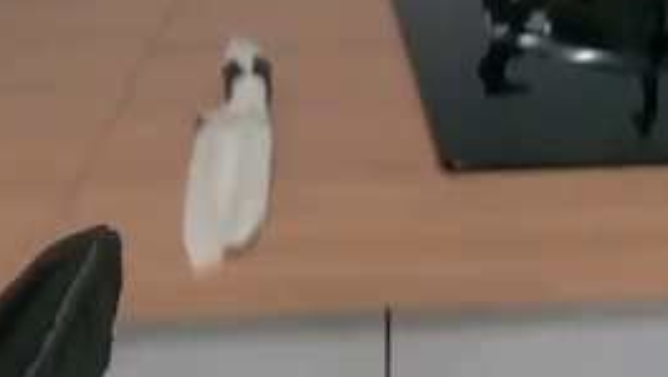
Need to know the nearer one: the knife at x=228, y=183 or point x=593, y=39.
the knife at x=228, y=183
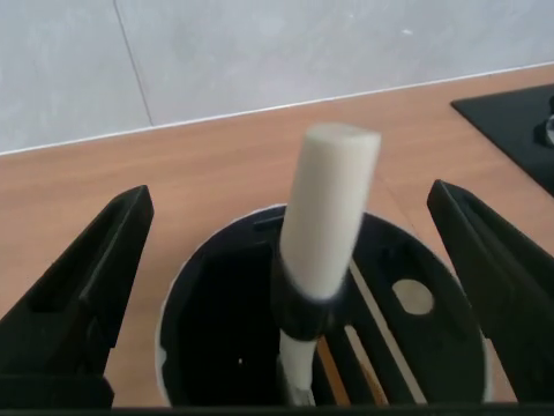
Need to know the nearer one: point x=412, y=313 or point x=45, y=206.
point x=412, y=313
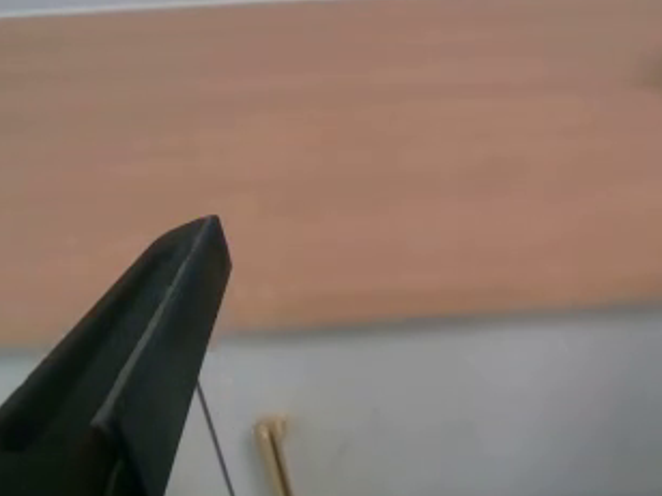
Need to know the nearer one: point x=624, y=207 or point x=613, y=28.
point x=624, y=207
